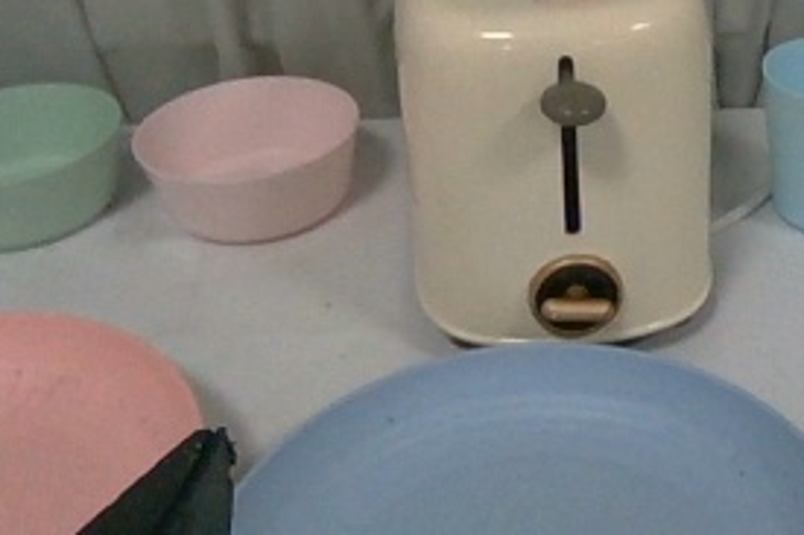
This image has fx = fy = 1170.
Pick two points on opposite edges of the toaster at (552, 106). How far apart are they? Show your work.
Actual span ~ 12.7 cm
Endpoints: (403, 110), (713, 103)
Apparent span = sqrt((713 - 403)**2 + (110 - 103)**2) = 310 px
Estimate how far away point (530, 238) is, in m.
0.473
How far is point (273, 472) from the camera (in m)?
0.425
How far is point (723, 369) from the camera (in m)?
0.505
